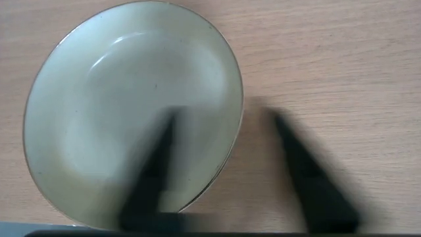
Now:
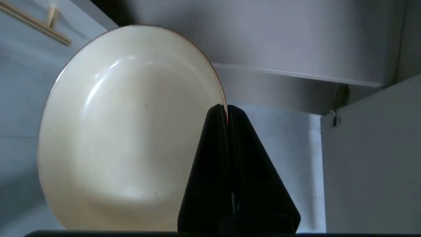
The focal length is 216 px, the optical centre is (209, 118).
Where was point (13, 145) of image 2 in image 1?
out of view
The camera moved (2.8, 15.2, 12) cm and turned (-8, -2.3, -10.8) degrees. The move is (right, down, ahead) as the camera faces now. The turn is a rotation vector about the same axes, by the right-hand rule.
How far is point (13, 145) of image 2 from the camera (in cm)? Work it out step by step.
Match in image 1: out of view, so can't triangulate
Depth ~ 56.4 cm
